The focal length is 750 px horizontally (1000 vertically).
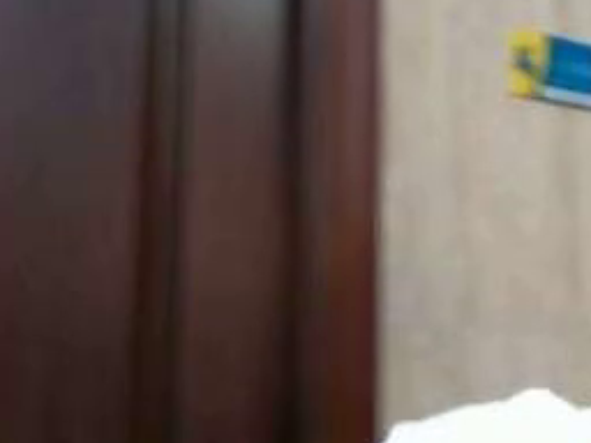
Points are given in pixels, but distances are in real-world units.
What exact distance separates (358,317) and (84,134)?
31.6 cm

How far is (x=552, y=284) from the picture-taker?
2.584 ft

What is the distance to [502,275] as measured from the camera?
30.72 inches

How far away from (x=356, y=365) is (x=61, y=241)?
0.309 metres

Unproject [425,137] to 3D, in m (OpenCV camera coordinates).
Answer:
(0.140, -0.067, 0.799)

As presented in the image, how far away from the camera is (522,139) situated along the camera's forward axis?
0.818 meters

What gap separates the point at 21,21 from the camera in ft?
2.779

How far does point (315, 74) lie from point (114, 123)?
208mm

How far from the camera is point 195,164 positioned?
84.6 cm

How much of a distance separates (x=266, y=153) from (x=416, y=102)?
0.170 m

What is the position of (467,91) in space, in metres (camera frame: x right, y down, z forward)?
(0.189, -0.108, 0.817)

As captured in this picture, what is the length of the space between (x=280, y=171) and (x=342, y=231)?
0.134m

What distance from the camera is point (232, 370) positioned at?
2.657 ft

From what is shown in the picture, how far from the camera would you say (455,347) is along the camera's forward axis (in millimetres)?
756

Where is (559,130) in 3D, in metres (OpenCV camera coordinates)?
(0.301, -0.081, 0.828)

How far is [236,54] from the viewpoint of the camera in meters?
0.875

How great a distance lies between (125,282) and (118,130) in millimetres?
119

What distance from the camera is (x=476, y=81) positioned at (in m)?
0.823
